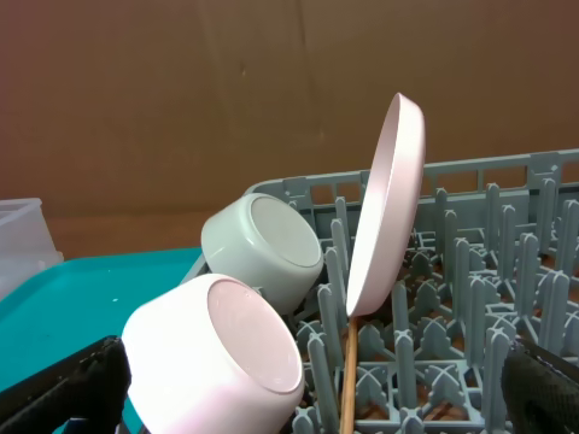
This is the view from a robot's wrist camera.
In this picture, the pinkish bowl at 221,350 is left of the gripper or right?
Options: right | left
left
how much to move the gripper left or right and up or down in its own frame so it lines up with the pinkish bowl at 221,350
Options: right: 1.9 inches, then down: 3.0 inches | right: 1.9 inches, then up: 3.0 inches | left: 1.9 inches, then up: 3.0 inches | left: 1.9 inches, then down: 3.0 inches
left: 1.9 inches, then down: 3.0 inches
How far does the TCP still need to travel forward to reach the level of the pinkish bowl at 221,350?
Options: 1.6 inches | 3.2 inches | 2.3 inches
3.2 inches
